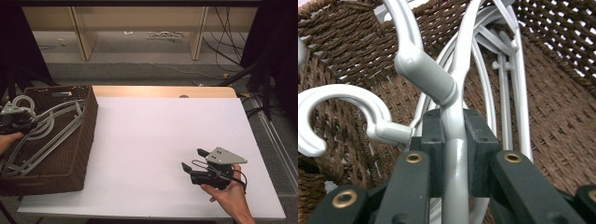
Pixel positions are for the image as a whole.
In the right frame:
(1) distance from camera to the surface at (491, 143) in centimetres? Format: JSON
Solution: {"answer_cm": 8.0}
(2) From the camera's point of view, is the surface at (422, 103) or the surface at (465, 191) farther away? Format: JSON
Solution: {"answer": "surface at (422, 103)"}
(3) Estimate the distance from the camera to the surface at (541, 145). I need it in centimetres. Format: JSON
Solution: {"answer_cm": 21.1}
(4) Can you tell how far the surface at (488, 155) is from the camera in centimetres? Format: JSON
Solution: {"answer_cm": 8.1}
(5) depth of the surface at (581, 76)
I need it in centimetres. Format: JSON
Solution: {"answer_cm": 23.5}
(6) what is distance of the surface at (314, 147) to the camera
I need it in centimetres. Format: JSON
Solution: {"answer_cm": 11.7}
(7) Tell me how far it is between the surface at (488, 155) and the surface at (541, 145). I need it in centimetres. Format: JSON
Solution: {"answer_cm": 15.4}
